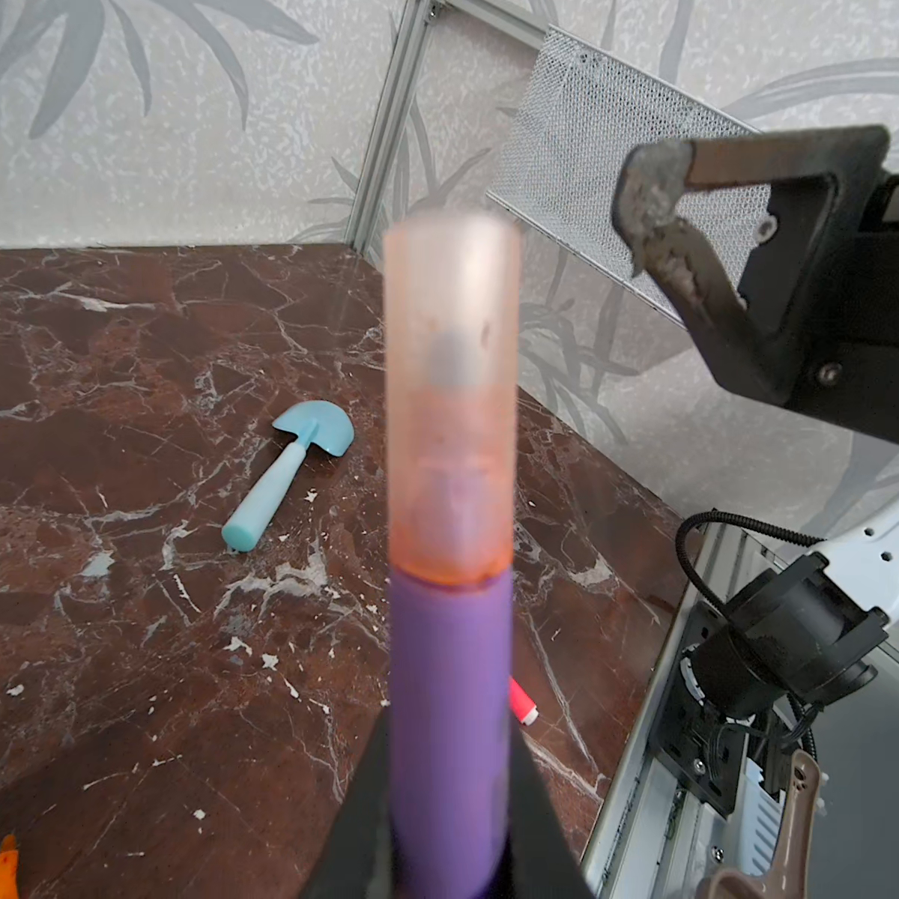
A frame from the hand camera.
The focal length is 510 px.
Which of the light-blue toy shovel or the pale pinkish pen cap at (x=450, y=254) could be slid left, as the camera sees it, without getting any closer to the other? the light-blue toy shovel
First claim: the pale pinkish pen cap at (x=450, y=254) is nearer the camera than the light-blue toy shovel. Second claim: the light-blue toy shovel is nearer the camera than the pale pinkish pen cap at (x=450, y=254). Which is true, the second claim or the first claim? the first claim
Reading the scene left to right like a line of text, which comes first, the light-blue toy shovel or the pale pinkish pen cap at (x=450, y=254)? the light-blue toy shovel
